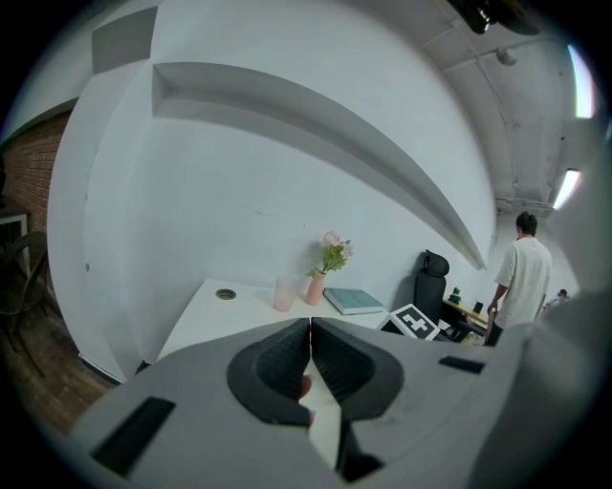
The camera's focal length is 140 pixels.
The distance from the camera to the surface at column 380, row 290 is 81.3 cm.
The real-world distance between the surface at column 305, row 238 and the surface at column 250, row 281 is approximately 28.7 cm.
The range from the camera to the surface at column 217, row 238 is 48.5 cm.
The surface at column 215, row 190 and the surface at column 380, row 290 sit about 98.8 cm from each other.
The surface at column 305, row 238 sits 59.5 cm from the camera.
Relative to the camera, the surface at column 250, row 281 sits at a depth of 55.0 cm.
The estimated depth of the surface at column 414, row 221 from the camera is 81.4 cm.
